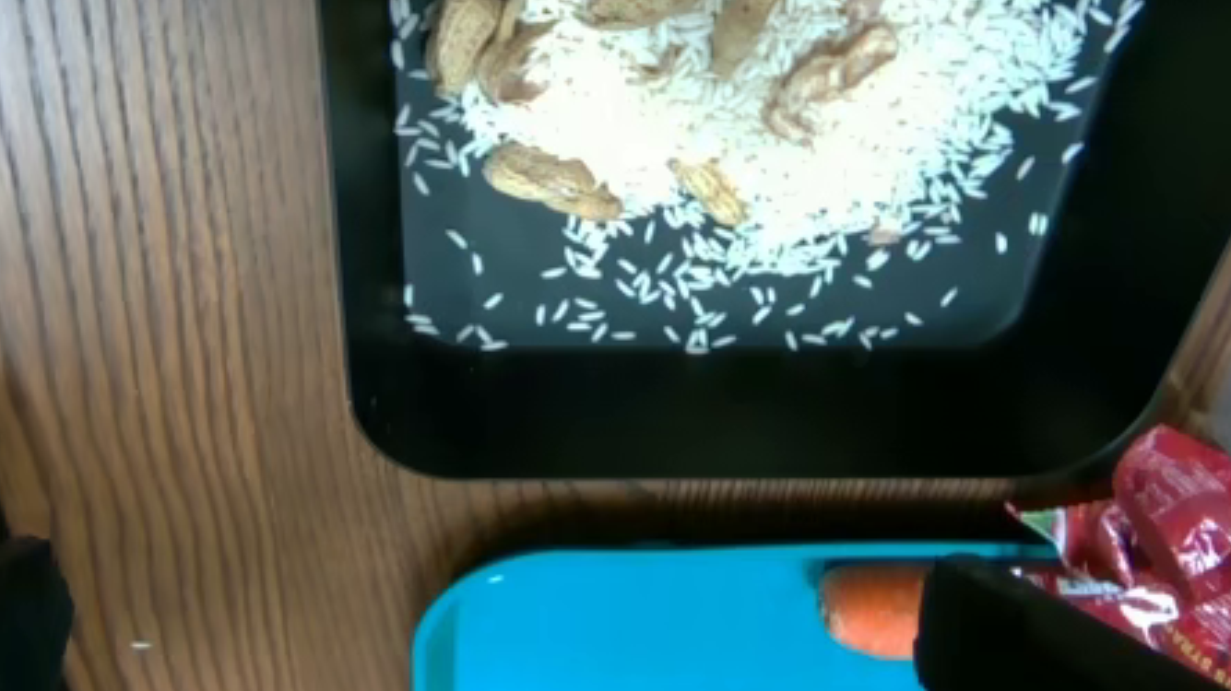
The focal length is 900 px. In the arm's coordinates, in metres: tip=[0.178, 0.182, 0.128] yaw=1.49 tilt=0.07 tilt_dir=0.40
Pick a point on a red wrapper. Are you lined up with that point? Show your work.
Red wrapper: at (1196, 570)
Where the gripper would land: (475, 133)
Offset right in the picture ~ 0.187 m
Offset up in the picture ~ -0.103 m
Picture right, in the arm's axes = (cos(yaw), sin(yaw)) = (cos(1.49), sin(1.49)) = (0.081, 0.997)
Picture up, in the arm's axes = (-sin(yaw), cos(yaw)) = (-0.997, 0.081)
Move = offset right * picture right + offset up * picture up = 0.187 * (0.081, 0.997) + (-0.103) * (-0.997, 0.081) = (0.118, 0.178) m
Target = tip + move = (0.178, 0.182) + (0.118, 0.178) = (0.296, 0.360) m
Distance to move = sqrt(0.118**2 + 0.178**2) = 0.214 m
Lined up (within 0.02 m)? 0.214 >= 0.02, so no
